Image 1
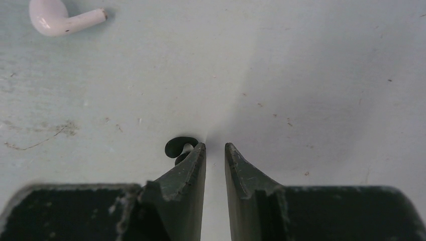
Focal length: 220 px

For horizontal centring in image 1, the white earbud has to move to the right.
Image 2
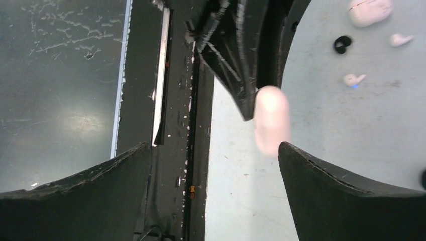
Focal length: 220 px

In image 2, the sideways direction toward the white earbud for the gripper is right.
